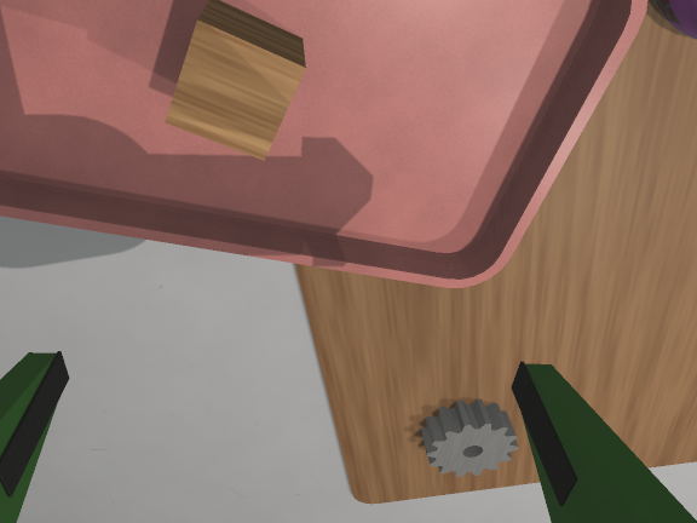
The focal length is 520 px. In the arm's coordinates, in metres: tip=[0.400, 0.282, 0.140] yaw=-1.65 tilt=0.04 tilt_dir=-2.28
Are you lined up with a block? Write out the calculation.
Block: pixel (236, 79)
Spot straight below the gripper: (289, 171)
Error right in the image ~ -0.017 m
Error up in the image ~ 0.048 m
Image right, in the arm's axes = (cos(yaw), sin(yaw)) = (cos(-1.65), sin(-1.65)) = (-0.079, -0.997)
Image up, in the arm's axes = (-sin(yaw), cos(yaw)) = (0.997, -0.079)
Move = error right * image right + error up * image up = -0.017 * (-0.079, -0.997) + 0.048 * (0.997, -0.079) = (0.049, 0.013) m
Goal = tip + move = (0.400, 0.282) + (0.049, 0.013) = (0.449, 0.295) m
Distance to move = sqrt(0.049**2 + 0.013**2) = 0.051 m
Lined up (within 0.02 m)? 0.051 >= 0.02, so no
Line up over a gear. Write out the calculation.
Gear: pixel (468, 438)
Spot straight below the gripper: (289, 171)
Error right in the image ~ 0.103 m
Error up in the image ~ -0.162 m
Image right, in the arm's axes = (cos(yaw), sin(yaw)) = (cos(-1.65), sin(-1.65)) = (-0.079, -0.997)
Image up, in the arm's axes = (-sin(yaw), cos(yaw)) = (0.997, -0.079)
Move = error right * image right + error up * image up = 0.103 * (-0.079, -0.997) + (-0.162) * (0.997, -0.079) = (-0.170, -0.090) m
Goal = tip + move = (0.400, 0.282) + (-0.170, -0.090) = (0.230, 0.192) m
Distance to move = sqrt((-0.170)**2 + (-0.090)**2) = 0.192 m
Already lined up (within 0.02 m)? 0.192 >= 0.02, so no
